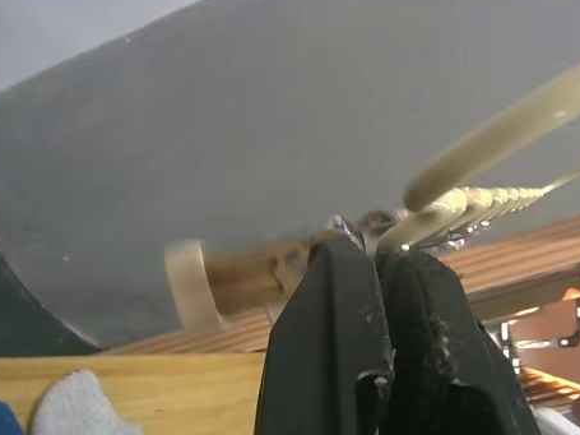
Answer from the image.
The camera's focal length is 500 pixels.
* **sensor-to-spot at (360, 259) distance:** 7.8 centimeters.
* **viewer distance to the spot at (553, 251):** 45.6 centimeters.
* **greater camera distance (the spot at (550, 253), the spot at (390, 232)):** The spot at (550, 253).
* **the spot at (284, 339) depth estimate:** 6.9 centimeters.
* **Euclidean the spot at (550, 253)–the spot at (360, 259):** 44.8 centimeters.
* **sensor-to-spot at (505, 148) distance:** 7.4 centimeters.
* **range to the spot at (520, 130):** 7.1 centimeters.
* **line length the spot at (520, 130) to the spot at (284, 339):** 4.5 centimeters.
